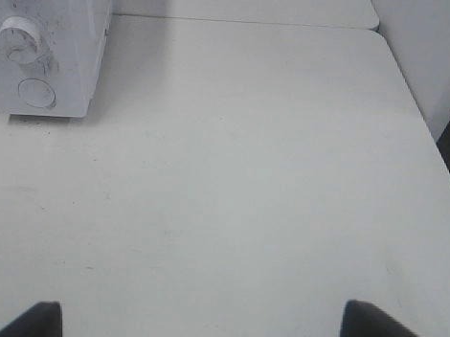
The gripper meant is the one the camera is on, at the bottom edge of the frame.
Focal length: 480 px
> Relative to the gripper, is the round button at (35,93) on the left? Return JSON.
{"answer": true}
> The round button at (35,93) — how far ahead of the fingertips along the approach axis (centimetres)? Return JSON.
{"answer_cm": 39.5}
